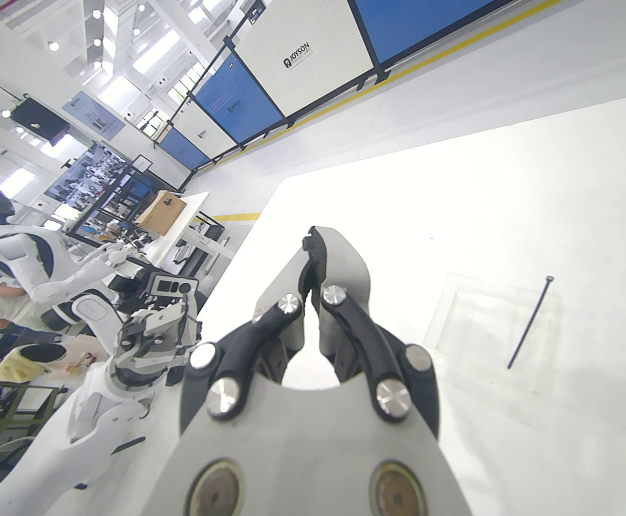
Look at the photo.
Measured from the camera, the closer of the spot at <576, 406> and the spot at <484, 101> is the spot at <576, 406>.
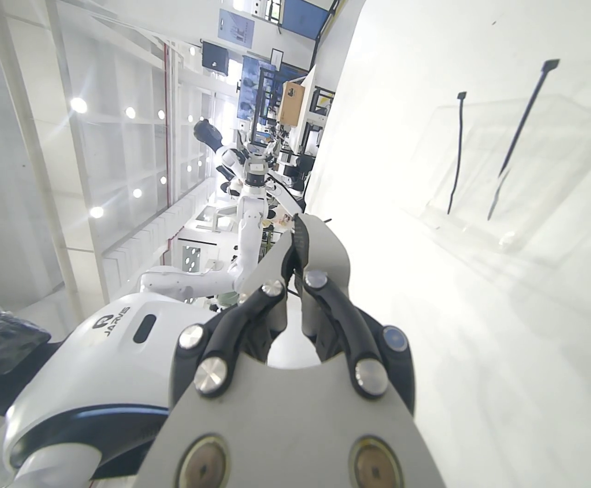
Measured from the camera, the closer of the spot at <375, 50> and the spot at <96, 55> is the spot at <375, 50>.
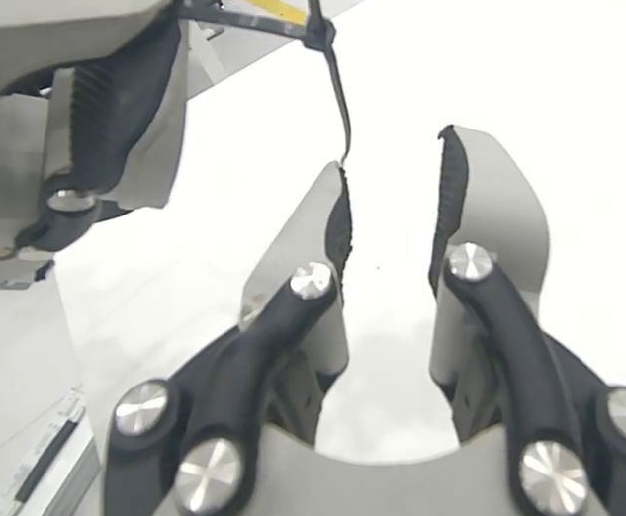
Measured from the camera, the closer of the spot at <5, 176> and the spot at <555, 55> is the spot at <5, 176>.
